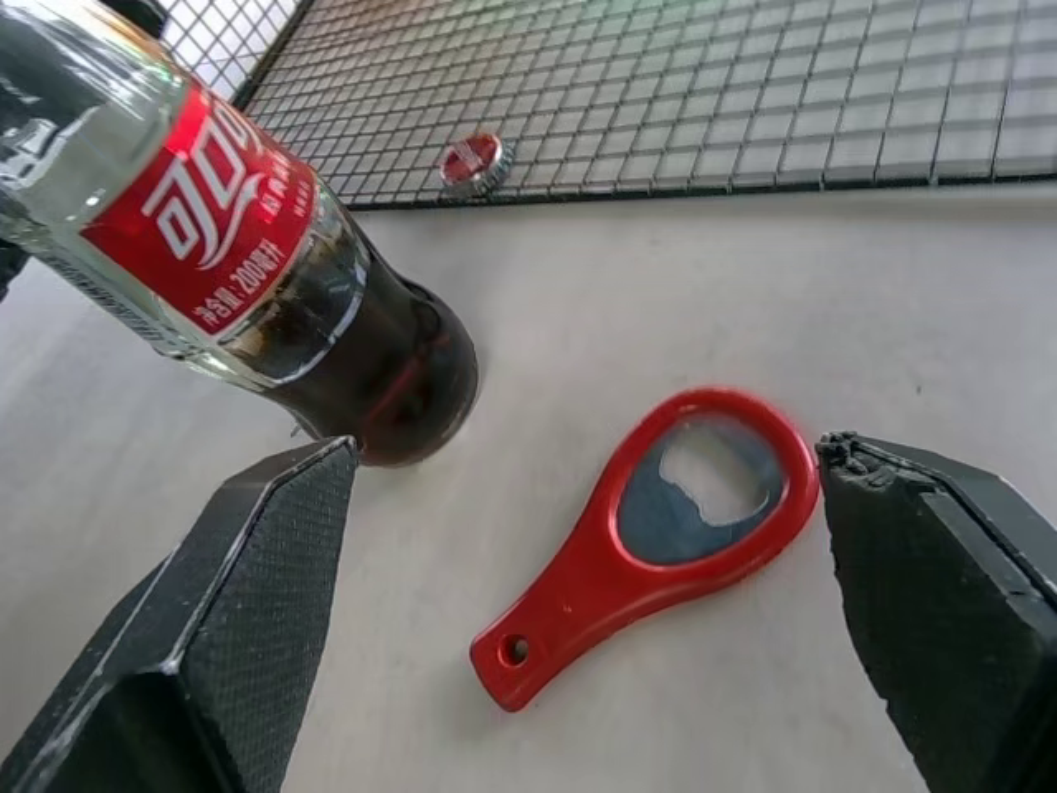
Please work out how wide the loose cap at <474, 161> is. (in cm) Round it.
Close to 3 cm.

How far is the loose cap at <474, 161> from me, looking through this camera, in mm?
Approximately 239 mm.

